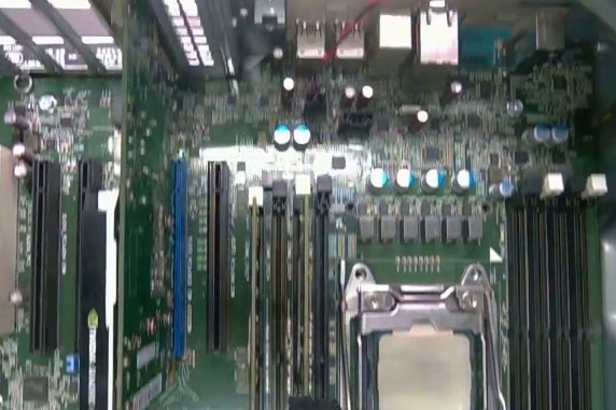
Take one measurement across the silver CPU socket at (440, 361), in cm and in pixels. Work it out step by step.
True size ≈ 6.7 cm
Edges: (357, 361), (499, 361)
Size in the image = 499 - 357 = 142 px
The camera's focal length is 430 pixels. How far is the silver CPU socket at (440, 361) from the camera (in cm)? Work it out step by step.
Distance = focal length * true size / size in the image = 430 * 6.7 / 142 = 20.3 cm
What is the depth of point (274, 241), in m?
0.203
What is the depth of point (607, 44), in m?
0.204
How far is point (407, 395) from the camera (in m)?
0.196
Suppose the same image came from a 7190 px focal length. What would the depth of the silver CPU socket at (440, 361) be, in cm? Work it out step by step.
Distance = focal length * true size / size in the image = 7190 * 6.7 / 142 = 339.2 cm
